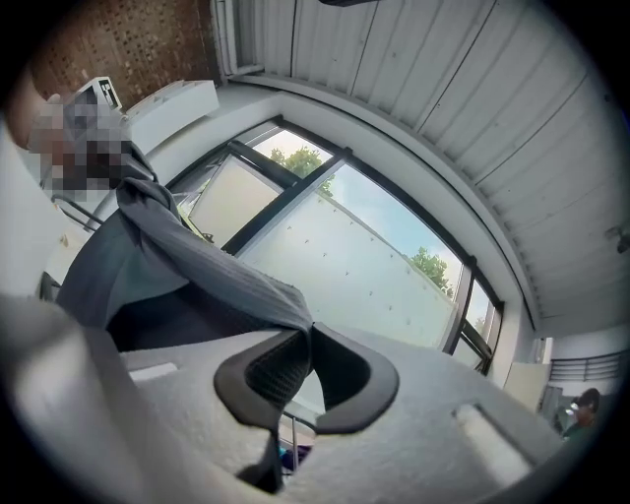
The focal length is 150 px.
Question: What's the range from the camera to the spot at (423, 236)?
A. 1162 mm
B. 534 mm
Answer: A

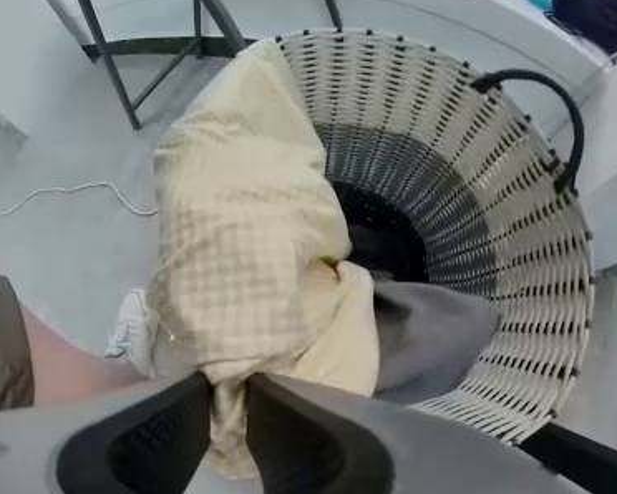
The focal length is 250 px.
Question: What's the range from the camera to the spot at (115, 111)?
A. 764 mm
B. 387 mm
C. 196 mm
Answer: A

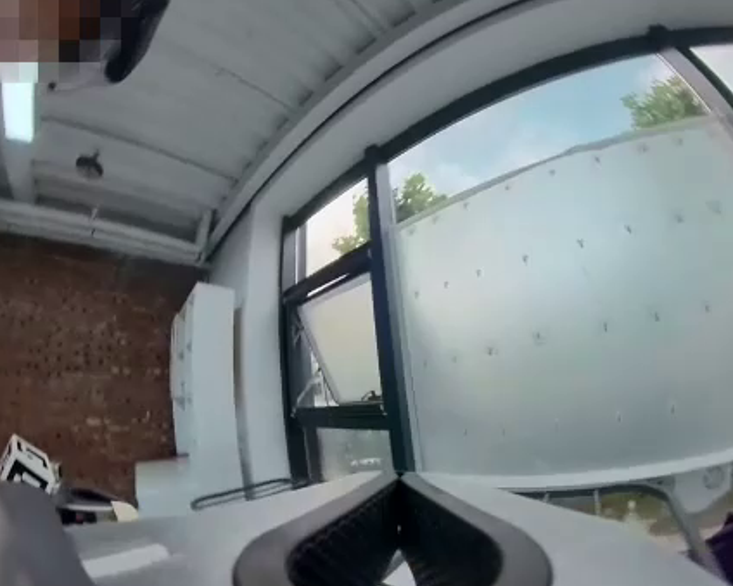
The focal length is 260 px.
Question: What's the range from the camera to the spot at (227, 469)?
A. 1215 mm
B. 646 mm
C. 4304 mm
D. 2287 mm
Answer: A

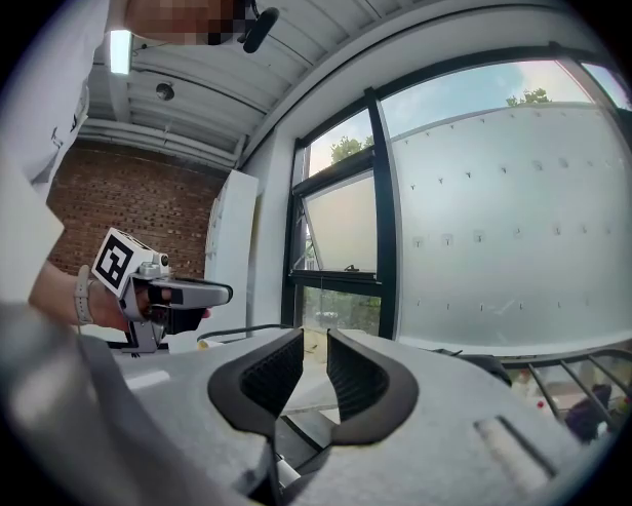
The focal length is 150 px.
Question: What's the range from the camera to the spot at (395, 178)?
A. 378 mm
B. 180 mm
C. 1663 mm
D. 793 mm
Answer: D

